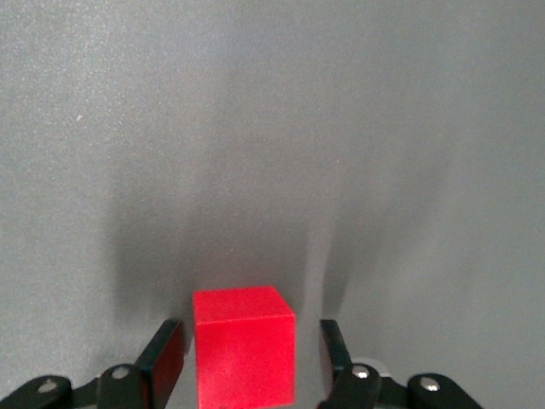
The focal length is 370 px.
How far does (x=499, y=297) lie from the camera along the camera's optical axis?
0.192 meters

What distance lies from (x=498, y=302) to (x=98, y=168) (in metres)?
0.204

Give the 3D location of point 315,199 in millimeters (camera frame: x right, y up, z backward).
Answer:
(19, 2, -163)

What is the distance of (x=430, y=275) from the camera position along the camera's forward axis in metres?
0.180

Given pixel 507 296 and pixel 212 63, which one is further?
pixel 507 296

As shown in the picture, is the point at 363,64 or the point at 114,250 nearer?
the point at 114,250

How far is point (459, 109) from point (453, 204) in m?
0.046

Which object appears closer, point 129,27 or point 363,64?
point 129,27

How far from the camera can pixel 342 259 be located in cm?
16.8

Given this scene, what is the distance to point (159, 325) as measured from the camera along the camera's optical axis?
0.150m

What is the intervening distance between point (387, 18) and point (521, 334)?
0.584ft

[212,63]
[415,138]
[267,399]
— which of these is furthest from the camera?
[415,138]

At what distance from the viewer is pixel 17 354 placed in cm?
13.7

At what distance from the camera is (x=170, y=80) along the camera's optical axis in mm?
145

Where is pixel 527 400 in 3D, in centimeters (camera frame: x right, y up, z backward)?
(14.2, -10.9, -20.1)

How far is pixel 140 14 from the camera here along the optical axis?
0.461ft

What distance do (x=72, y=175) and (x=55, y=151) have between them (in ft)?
0.034

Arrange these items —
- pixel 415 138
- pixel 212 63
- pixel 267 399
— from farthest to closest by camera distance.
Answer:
1. pixel 415 138
2. pixel 212 63
3. pixel 267 399

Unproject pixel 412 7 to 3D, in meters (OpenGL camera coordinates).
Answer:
(0.063, 0.089, -0.168)

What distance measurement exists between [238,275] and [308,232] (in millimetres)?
36

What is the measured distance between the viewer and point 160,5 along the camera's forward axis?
0.142m

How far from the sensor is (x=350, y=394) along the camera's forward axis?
10.1 centimetres

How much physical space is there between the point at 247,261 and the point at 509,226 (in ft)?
0.454
